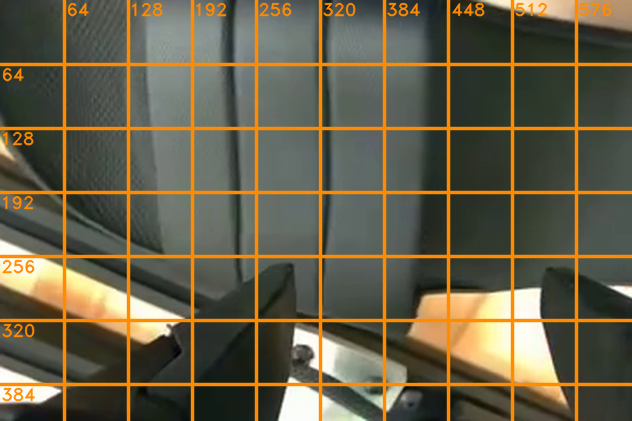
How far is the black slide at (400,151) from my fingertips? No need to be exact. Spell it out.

Six centimetres

